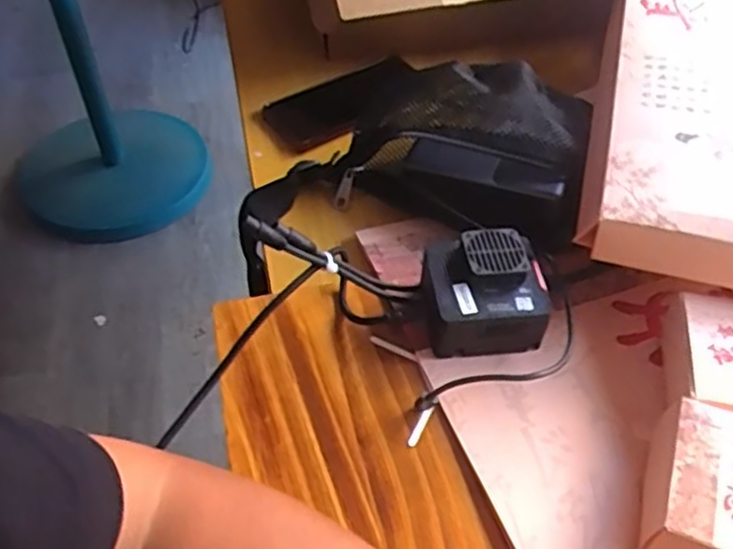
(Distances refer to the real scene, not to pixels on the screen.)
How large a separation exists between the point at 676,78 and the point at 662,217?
16.6 centimetres

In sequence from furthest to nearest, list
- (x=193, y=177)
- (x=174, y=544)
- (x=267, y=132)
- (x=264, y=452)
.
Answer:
(x=193, y=177) → (x=267, y=132) → (x=264, y=452) → (x=174, y=544)

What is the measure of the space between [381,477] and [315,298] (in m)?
0.15

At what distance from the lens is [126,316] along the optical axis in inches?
60.32

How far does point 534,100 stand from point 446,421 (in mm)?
273

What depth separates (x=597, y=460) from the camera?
0.43m

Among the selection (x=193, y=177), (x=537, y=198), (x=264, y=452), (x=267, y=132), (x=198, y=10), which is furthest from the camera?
(x=198, y=10)

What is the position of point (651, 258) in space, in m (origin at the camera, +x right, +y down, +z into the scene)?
(0.192, -0.011, 0.468)

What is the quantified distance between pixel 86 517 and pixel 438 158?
363 mm

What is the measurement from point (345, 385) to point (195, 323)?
116.0 cm

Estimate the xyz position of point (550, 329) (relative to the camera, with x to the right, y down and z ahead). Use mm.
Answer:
(131, 39, 497)

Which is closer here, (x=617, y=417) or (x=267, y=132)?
(x=617, y=417)

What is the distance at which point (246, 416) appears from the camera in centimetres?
46.3

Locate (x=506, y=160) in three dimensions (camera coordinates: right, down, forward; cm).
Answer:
(11.0, -9.0, 54.8)

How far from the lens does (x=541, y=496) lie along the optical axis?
0.41 meters

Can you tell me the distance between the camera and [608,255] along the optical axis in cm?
46.9

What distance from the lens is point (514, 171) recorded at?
546 mm

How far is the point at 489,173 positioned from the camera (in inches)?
21.55

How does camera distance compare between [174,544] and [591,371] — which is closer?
[174,544]

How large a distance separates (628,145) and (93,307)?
139.6cm

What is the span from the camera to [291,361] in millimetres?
492

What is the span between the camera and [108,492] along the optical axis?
0.33 m
